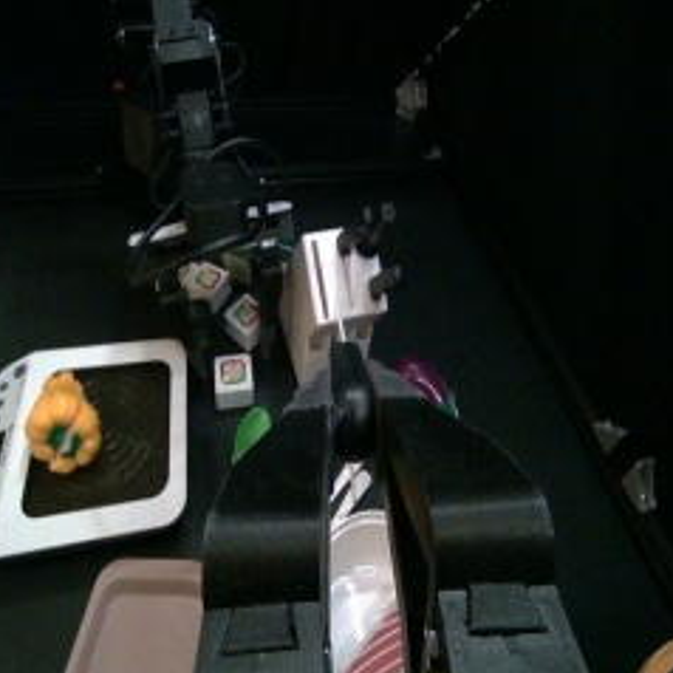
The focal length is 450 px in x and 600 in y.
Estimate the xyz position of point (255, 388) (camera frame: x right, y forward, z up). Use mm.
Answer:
(-86, 473, -42)

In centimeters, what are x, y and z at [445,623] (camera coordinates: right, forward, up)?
(1.8, 7.3, -3.5)

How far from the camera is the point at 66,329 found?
481 millimetres

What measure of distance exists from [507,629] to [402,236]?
1.986 ft

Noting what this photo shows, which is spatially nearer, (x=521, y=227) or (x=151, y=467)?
(x=151, y=467)

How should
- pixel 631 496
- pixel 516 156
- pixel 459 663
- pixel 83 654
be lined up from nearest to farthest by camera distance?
pixel 459 663, pixel 83 654, pixel 631 496, pixel 516 156

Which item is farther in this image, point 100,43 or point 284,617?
point 100,43

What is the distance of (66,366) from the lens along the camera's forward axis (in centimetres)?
43.4

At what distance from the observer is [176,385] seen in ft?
1.452

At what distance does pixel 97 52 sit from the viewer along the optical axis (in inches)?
25.60

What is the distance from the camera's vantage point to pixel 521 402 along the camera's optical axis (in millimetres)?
509

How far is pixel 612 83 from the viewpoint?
1.442 ft

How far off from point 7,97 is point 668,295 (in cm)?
87.8

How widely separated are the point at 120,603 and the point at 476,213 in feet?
1.894

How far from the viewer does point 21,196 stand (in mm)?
580

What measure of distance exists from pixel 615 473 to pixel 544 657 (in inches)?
18.67

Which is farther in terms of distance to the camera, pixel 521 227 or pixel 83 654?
pixel 521 227

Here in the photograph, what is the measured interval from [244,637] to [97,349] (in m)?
0.443

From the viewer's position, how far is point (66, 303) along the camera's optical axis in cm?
50.0

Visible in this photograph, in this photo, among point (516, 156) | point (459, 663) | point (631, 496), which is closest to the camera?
point (459, 663)

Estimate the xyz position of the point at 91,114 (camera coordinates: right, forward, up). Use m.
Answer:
(-0.390, 0.695, 0.265)

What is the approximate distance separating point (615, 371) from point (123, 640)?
1.645 feet

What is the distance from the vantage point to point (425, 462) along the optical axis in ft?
0.290
